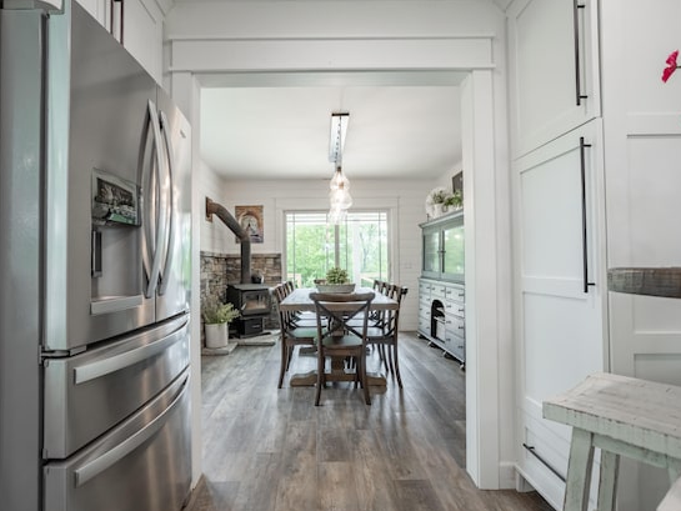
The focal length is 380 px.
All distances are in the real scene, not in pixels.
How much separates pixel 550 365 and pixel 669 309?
49 cm

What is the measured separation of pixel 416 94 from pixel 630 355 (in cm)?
270

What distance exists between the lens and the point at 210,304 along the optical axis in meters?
5.20

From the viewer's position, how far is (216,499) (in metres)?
1.81

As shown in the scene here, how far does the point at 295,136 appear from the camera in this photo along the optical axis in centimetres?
439

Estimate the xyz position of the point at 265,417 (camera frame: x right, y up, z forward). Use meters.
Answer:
(-0.56, -1.20, 2.80)

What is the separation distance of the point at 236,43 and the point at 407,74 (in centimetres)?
91

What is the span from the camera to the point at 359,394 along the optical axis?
3349 millimetres

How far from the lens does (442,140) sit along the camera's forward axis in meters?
4.64

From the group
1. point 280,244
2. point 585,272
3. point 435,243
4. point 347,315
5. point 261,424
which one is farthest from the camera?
point 280,244

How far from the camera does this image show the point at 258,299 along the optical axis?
5849 mm

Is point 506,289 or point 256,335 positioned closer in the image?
point 506,289

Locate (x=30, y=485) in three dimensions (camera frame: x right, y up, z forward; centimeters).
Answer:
(-75, -56, 89)

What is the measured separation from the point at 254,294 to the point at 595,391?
5093 mm

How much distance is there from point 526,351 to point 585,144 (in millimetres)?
976

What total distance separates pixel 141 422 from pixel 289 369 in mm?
3003

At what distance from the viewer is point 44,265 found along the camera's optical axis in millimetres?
908

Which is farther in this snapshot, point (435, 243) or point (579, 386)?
point (435, 243)

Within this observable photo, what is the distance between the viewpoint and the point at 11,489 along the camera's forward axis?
0.89 meters

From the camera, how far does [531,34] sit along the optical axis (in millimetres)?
1808

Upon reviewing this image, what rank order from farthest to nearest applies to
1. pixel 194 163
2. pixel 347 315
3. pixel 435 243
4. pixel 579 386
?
pixel 435 243 > pixel 347 315 > pixel 194 163 > pixel 579 386

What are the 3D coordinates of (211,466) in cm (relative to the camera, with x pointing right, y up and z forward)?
(-72, -118, 210)

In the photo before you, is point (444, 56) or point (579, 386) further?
point (444, 56)
